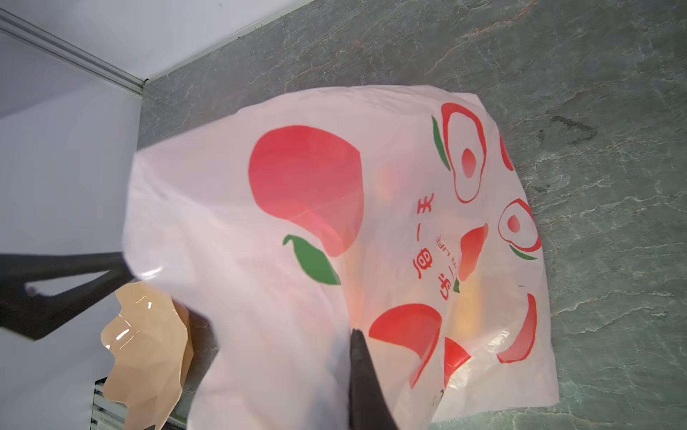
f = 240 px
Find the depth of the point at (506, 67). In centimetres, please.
29.1 centimeters
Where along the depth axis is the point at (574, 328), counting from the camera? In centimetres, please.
24.1 centimeters
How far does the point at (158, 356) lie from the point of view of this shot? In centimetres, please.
48.5 centimeters
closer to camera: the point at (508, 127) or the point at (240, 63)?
The point at (508, 127)
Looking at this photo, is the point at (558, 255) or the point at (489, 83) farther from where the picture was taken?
The point at (489, 83)
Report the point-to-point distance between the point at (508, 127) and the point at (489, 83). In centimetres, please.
5.9 centimeters
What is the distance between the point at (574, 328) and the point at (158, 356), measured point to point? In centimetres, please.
67.6 centimeters
